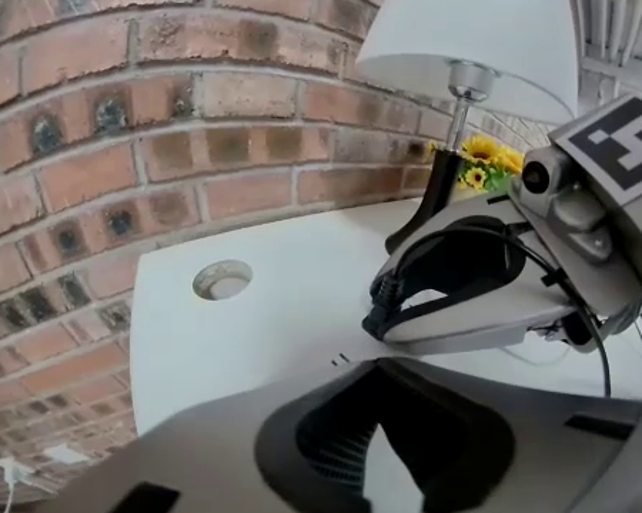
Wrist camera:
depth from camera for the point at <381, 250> ~26 cm.
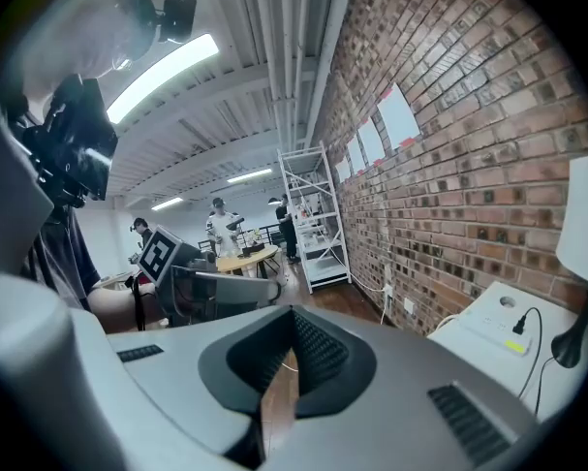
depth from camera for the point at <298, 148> ~312 cm.
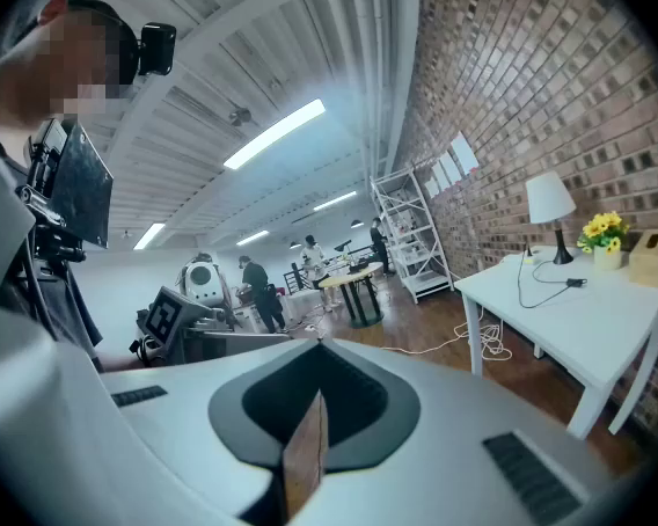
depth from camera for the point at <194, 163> ~187 cm.
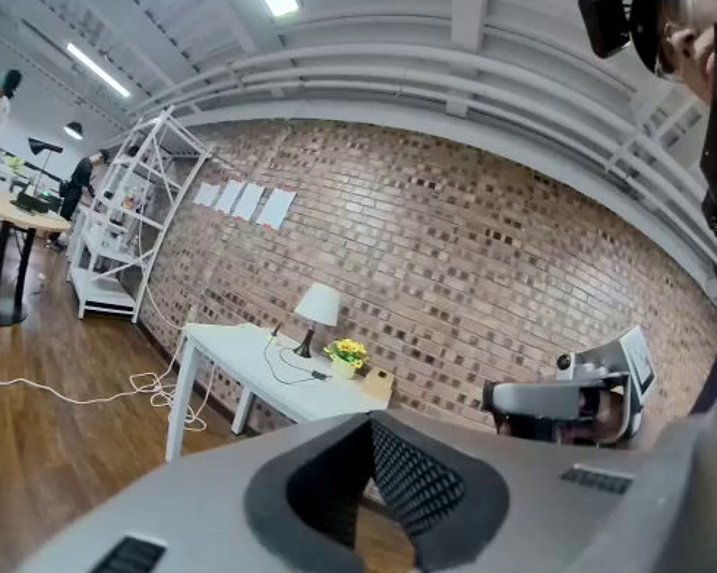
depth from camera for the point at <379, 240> ~126 cm.
